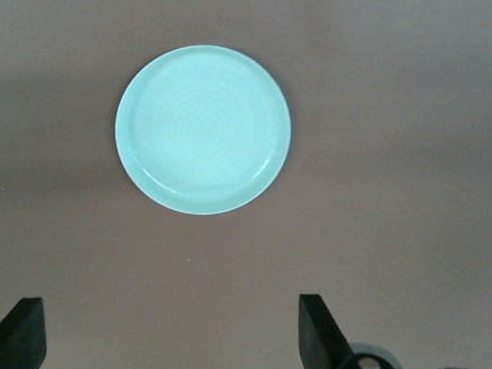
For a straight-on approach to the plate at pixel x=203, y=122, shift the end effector 0.013 m to the right and 0.056 m up.
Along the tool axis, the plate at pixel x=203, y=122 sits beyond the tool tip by 0.309 m.
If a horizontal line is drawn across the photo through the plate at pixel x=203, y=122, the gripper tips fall below it.
